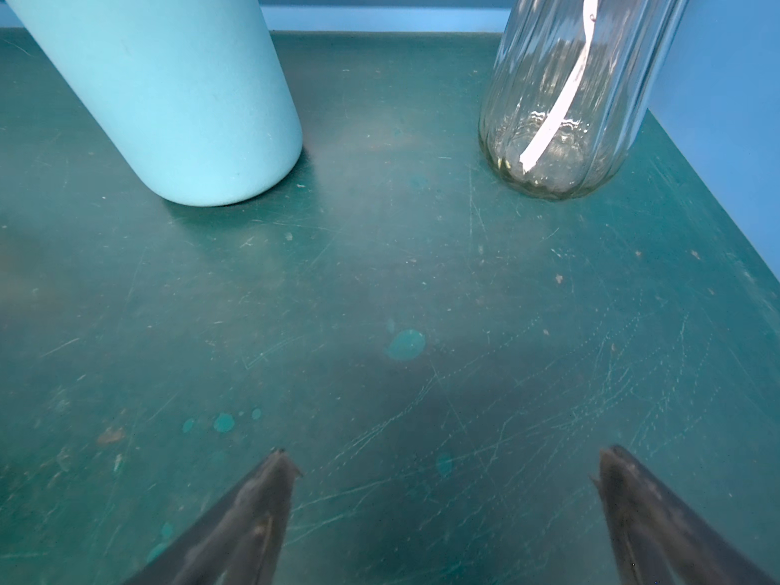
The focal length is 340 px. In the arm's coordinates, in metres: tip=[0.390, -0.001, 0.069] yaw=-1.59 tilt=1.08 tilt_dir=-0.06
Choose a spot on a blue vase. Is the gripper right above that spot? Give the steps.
Blue vase: pixel (171, 69)
Going straight down, the gripper lands at: (430, 494)
Error right in the image ≈ -0.122 m
Error up in the image ≈ 0.142 m
Image right, in the arm's axes = (cos(yaw), sin(yaw)) = (cos(-1.59), sin(-1.59)) = (-0.019, -1.000)
Image up, in the arm's axes = (-sin(yaw), cos(yaw)) = (1.000, -0.019)
Move = error right × image right + error up × image up = -0.122 × (-0.019, -1.000) + 0.142 × (1.000, -0.019) = (0.144, 0.119) m
Goal = tip + move = (0.390, -0.001) + (0.144, 0.119) = (0.534, 0.118) m
Distance to move = √(0.144² + 0.119²) = 0.187 m
Lined up (within 0.02 m)? 0.187 ≥ 0.02, so no
